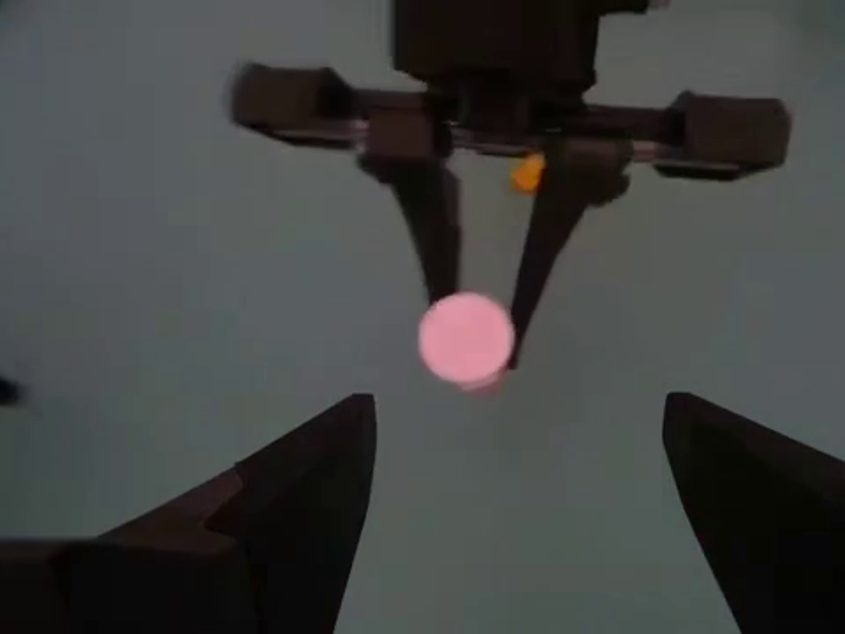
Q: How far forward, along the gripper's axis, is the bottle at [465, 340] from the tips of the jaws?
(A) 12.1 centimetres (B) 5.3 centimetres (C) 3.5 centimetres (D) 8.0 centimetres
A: (C)
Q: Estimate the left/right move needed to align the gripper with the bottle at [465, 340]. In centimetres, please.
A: Left 1.1 centimetres.
